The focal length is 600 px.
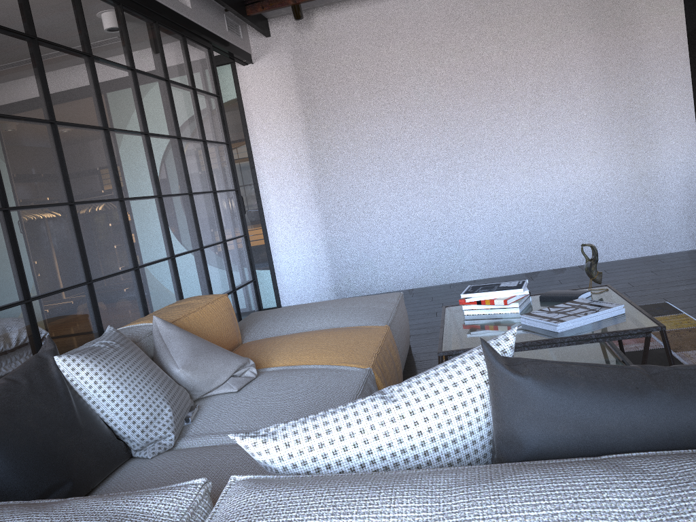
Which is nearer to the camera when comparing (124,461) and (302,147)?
(124,461)

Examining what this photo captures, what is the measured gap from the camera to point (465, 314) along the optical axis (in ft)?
8.66

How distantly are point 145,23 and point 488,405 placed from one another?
3646mm

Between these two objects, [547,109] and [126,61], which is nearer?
[126,61]

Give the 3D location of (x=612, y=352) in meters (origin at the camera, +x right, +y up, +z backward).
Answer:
(1.08, -0.36, -2.47)

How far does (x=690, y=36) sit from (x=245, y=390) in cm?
928

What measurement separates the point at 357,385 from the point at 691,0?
6679 mm

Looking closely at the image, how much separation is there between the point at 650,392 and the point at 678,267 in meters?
4.47

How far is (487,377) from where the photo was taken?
36.8 inches

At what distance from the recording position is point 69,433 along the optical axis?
150cm

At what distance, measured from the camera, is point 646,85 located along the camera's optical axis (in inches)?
204

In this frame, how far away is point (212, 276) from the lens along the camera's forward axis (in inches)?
165

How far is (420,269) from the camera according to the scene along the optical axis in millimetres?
5759

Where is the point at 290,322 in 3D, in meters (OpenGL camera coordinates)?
(-0.31, -0.31, -3.24)

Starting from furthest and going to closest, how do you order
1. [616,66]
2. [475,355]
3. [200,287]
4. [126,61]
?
[616,66]
[200,287]
[126,61]
[475,355]

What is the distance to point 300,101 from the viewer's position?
572 cm

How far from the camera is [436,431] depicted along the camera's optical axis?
91 cm

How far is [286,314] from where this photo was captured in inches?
134

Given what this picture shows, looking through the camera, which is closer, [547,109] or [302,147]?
[547,109]

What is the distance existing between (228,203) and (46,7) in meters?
2.05

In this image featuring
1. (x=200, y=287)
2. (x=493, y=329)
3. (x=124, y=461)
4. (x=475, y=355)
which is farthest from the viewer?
(x=200, y=287)

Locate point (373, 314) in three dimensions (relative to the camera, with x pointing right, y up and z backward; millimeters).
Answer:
(135, -262, -3191)

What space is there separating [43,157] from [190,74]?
6.30 ft
